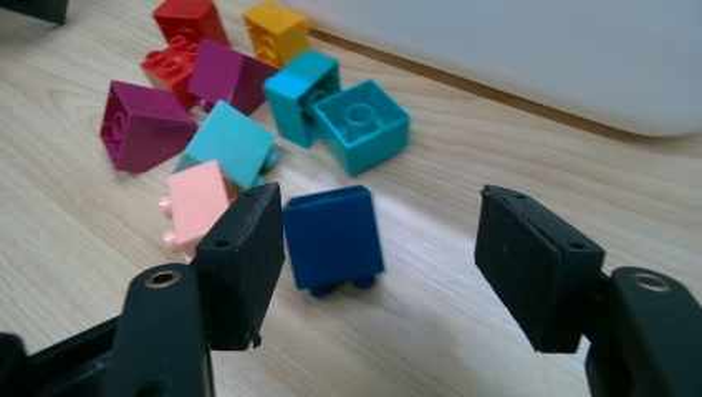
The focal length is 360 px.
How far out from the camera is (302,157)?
17.4 cm

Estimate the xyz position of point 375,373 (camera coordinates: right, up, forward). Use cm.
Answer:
(0.8, -5.8, 11.8)

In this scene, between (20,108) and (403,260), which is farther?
(20,108)

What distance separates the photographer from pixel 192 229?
0.386 feet

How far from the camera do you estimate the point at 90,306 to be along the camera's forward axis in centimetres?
14.0

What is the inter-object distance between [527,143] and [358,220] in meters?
0.097

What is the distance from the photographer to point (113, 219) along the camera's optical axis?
163 mm

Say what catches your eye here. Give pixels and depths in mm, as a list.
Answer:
- dark blue brick (331, 237): 123 mm
- pink brick (197, 199): 124 mm

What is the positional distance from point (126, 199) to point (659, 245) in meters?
0.225

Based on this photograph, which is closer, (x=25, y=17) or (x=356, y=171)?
(x=356, y=171)

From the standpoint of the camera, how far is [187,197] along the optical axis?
0.125m

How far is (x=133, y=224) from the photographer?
16.0cm

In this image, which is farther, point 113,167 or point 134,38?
point 134,38

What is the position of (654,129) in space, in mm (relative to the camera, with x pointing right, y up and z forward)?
(129, 29, 151)

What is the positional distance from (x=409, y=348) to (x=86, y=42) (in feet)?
0.962

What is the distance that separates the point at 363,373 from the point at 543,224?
0.252 ft

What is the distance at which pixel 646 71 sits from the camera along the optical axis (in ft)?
0.436

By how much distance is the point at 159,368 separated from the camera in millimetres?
47
